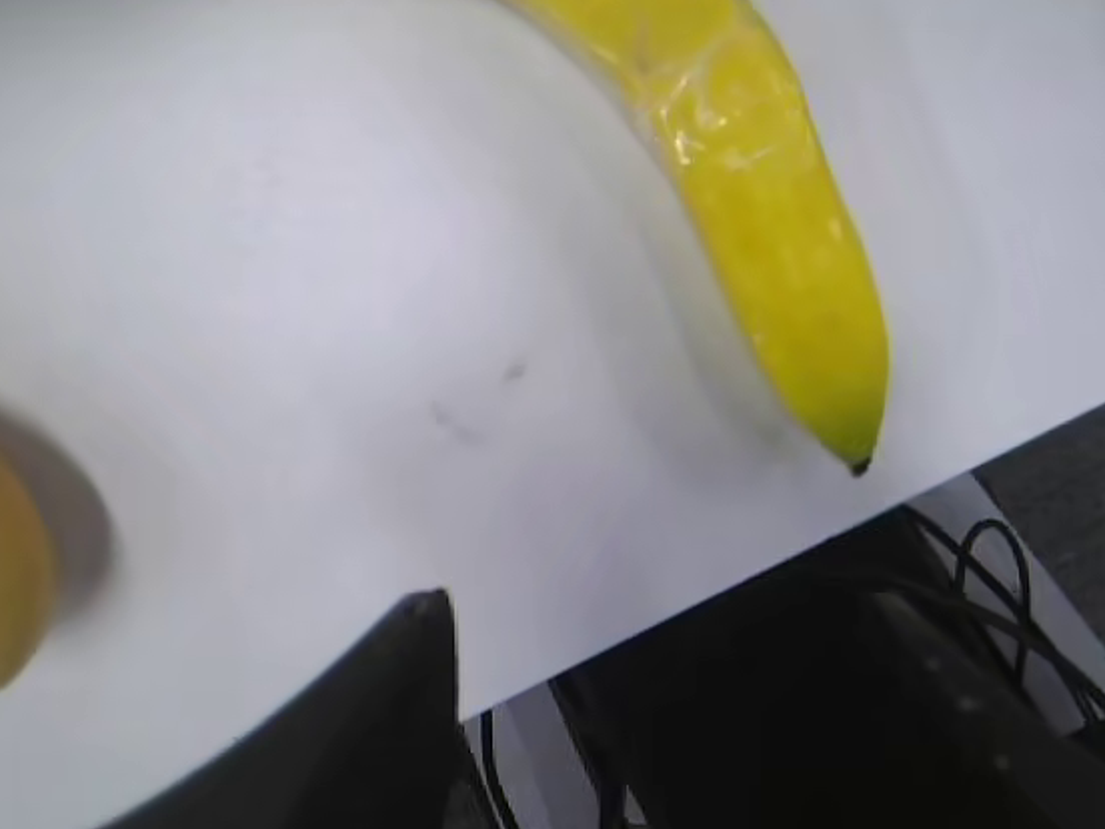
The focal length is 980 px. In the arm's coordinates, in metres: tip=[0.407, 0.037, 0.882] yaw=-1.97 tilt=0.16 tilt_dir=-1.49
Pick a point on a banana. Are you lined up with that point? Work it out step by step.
Banana: at (729, 175)
Going straight down, the gripper lands at: (576, 400)
Gap right in the picture ≈ 0.030 m
Gap up in the picture ≈ 0.053 m
Picture right, in the arm's axes = (cos(yaw), sin(yaw)) = (cos(-1.97), sin(-1.97)) = (-0.389, -0.921)
Picture up, in the arm's axes = (-sin(yaw), cos(yaw)) = (0.921, -0.389)
Move = gap right × picture right + gap up × picture up = 0.030 × (-0.389, -0.921) + 0.053 × (0.921, -0.389) = (0.037, -0.048) m
Target = tip + move = (0.407, 0.037) + (0.037, -0.048) = (0.444, -0.011) m
Distance to move = √(0.037² + (-0.048)²) = 0.061 m
Lined up (within 0.02 m)? 0.061 ≥ 0.02, so no
